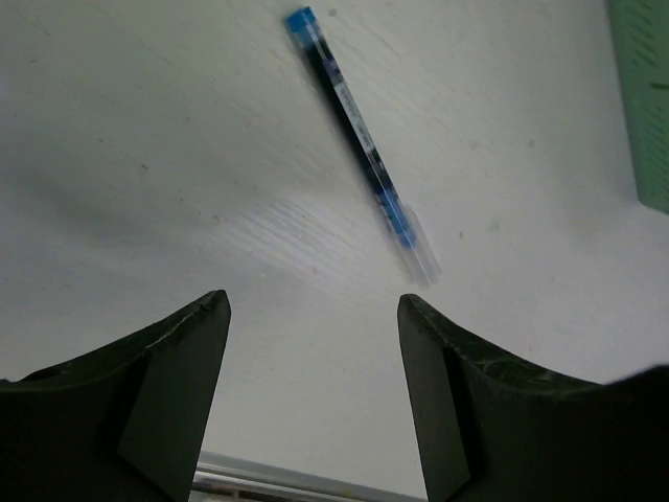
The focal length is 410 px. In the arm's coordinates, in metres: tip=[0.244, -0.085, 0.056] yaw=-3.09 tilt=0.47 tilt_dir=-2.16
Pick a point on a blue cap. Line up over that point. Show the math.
Blue cap: at (303, 25)
Where the gripper would land: (286, 243)
Error right in the image ≈ 0.010 m
Error up in the image ≈ 0.088 m
Image right, in the arm's axes = (cos(yaw), sin(yaw)) = (cos(-3.09), sin(-3.09)) = (-0.999, -0.052)
Image up, in the arm's axes = (-sin(yaw), cos(yaw)) = (0.052, -0.999)
Move = error right · image right + error up · image up = 0.010 · (-0.999, -0.052) + 0.088 · (0.052, -0.999) = (-0.005, -0.088) m
New position = tip + move = (0.244, -0.085) + (-0.005, -0.088) = (0.239, -0.173) m
Distance to move = √((-0.005)² + (-0.088)²) = 0.088 m
Lined up to begin with (within 0.02 m)? 0.088 ≥ 0.02, so no
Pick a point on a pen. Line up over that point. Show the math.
Pen: at (410, 240)
Where the gripper would land: (286, 243)
Error right in the image ≈ 0.059 m
Error up in the image ≈ -0.004 m
Image right, in the arm's axes = (cos(yaw), sin(yaw)) = (cos(-3.09), sin(-3.09)) = (-0.999, -0.052)
Image up, in the arm's axes = (-sin(yaw), cos(yaw)) = (0.052, -0.999)
Move = error right · image right + error up · image up = 0.059 · (-0.999, -0.052) + (-0.004) · (0.052, -0.999) = (-0.059, 0.001) m
New position = tip + move = (0.244, -0.085) + (-0.059, 0.001) = (0.185, -0.084) m
Distance to move = √((-0.059)² + 0.001²) = 0.059 m
Lined up to begin with (within 0.02 m)? 0.059 ≥ 0.02, so no
